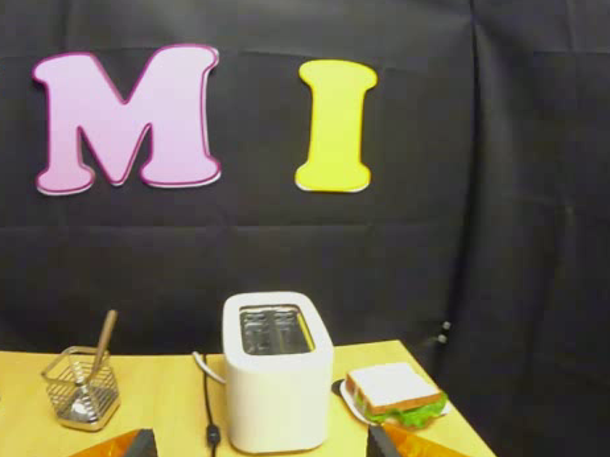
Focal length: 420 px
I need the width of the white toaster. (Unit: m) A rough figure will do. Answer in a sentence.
The real-world width of the white toaster is close to 0.12 m.
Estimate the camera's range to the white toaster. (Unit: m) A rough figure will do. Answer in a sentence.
The camera depth at the white toaster is 0.49 m.
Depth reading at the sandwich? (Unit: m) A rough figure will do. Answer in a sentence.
The z-distance from the camera to the sandwich is 0.52 m.
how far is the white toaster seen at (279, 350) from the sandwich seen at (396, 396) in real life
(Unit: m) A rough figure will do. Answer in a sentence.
Between the sandwich seen at (396, 396) and the white toaster seen at (279, 350), the distance is 0.19 m.
